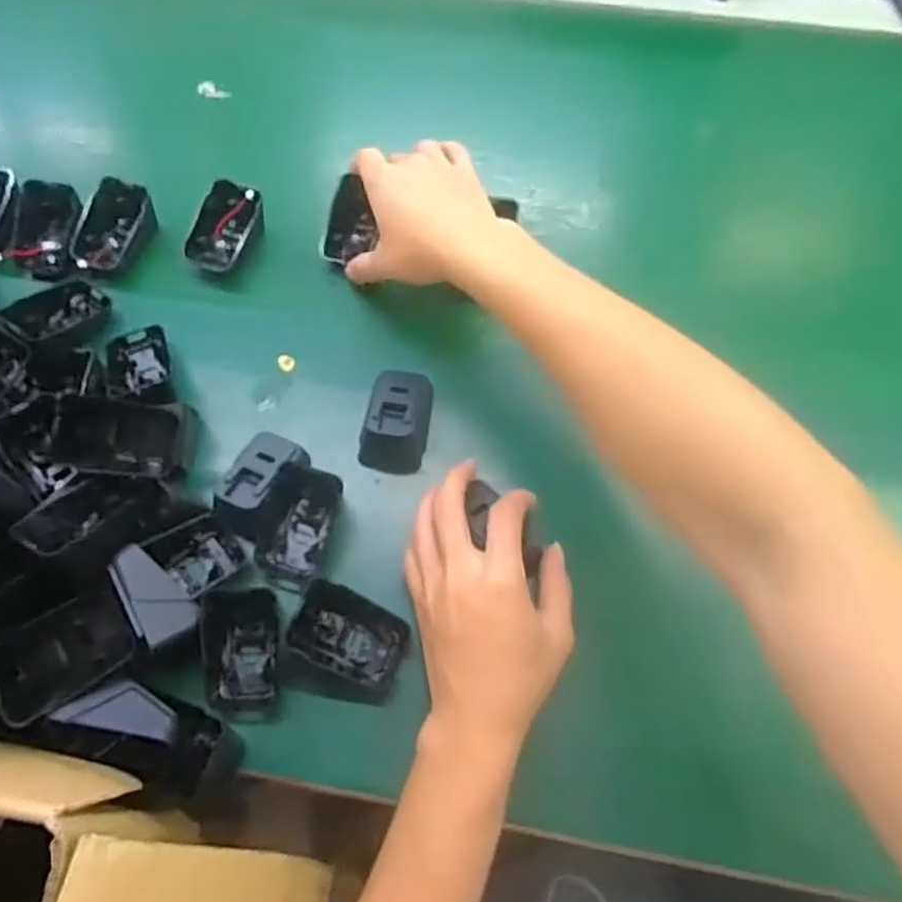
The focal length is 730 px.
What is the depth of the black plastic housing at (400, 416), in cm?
48.0
